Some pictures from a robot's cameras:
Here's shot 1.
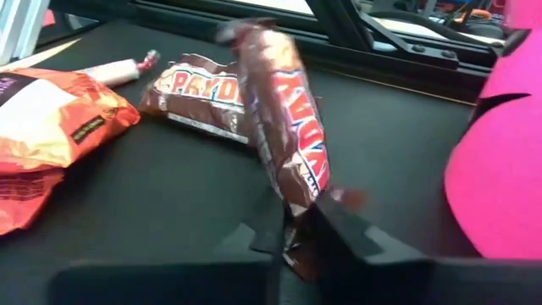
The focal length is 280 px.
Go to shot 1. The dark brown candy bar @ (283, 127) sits 0.092 m from the camera.
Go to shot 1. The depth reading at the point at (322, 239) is 0.085 m.
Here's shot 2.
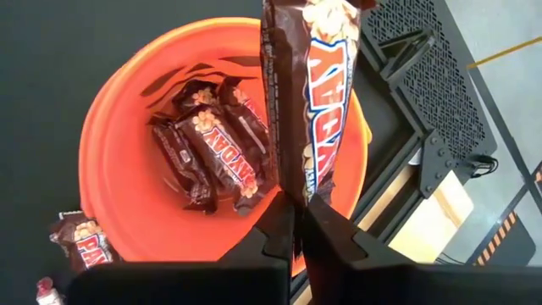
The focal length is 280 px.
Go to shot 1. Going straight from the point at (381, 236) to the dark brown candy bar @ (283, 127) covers 0.044 m.
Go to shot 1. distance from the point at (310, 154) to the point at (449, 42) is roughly 0.170 m
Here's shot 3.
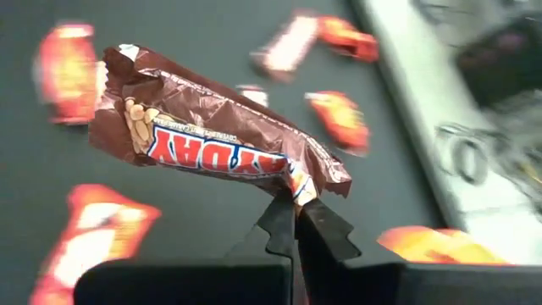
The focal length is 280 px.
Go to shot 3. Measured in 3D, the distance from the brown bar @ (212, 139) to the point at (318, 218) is 0.047 m.
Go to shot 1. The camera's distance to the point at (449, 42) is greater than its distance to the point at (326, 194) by 0.093 m.
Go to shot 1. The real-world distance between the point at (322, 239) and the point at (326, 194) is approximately 0.019 m.
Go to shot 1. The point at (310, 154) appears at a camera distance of 0.093 m.
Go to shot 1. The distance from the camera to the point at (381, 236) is 0.069 m.
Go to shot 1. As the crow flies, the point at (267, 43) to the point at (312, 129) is 0.034 m.
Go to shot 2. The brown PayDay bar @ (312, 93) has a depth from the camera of 0.073 m.
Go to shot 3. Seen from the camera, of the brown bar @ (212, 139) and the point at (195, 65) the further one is the point at (195, 65).
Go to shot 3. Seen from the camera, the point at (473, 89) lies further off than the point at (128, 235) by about 1.892 m.
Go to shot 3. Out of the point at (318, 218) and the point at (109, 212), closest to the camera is the point at (318, 218).
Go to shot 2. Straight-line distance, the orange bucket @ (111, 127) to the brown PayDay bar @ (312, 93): 0.098 m.
